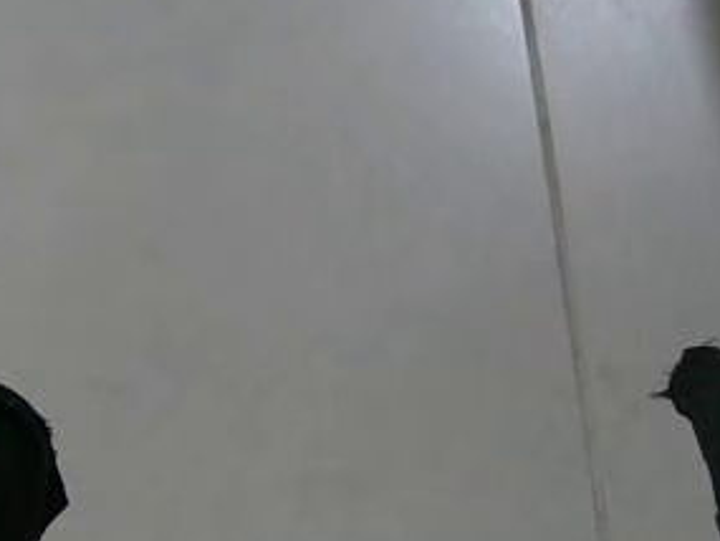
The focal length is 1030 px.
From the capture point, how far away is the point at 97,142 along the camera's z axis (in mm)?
342

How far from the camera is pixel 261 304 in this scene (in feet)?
1.113

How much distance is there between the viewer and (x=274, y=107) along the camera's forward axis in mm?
339

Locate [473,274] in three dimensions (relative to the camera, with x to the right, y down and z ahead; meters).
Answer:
(0.036, 0.002, 0.332)

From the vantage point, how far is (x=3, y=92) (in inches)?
13.64

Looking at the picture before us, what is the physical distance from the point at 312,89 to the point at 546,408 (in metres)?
0.128

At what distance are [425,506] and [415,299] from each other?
0.068 meters

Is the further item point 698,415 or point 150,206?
point 150,206

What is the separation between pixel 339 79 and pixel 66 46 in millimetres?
94

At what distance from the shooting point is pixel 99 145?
342mm

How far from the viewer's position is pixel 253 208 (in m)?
0.340

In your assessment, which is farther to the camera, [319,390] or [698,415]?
[319,390]

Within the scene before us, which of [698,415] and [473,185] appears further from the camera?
[473,185]

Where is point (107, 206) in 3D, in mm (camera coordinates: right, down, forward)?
(-86, -22, 342)

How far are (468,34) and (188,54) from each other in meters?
0.092

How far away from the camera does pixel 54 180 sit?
34.3cm

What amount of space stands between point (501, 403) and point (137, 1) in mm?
179

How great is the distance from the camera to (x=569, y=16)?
0.334 meters

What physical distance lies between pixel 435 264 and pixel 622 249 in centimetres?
5.9

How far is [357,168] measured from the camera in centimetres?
33.7

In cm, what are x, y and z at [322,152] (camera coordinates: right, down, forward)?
(-1.3, -3.8, 33.8)
